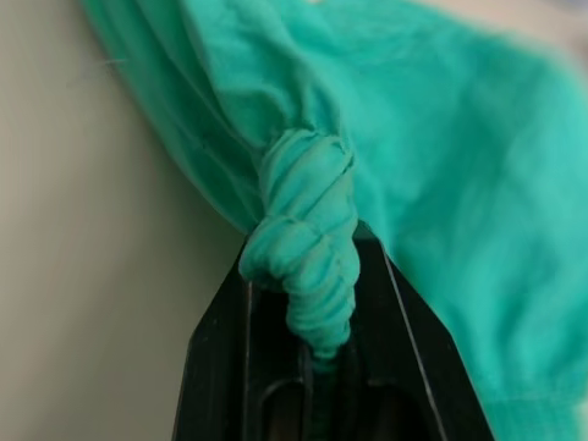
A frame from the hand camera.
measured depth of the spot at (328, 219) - 2.6 inches
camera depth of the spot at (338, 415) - 2.5 inches
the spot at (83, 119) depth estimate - 6.8 inches
